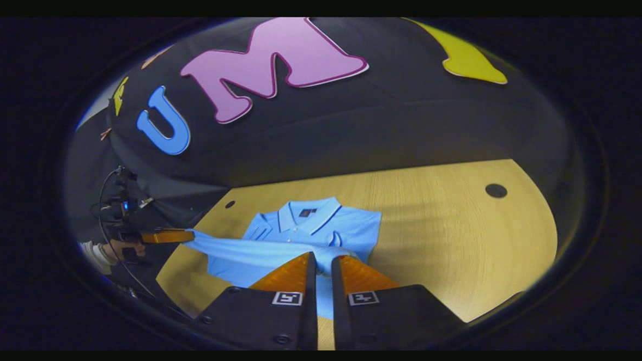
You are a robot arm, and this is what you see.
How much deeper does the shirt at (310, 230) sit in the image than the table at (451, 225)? 13.0 cm
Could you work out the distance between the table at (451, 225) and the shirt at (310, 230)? 32.8 cm
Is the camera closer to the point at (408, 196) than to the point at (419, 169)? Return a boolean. True
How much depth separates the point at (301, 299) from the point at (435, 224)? 20.6 cm
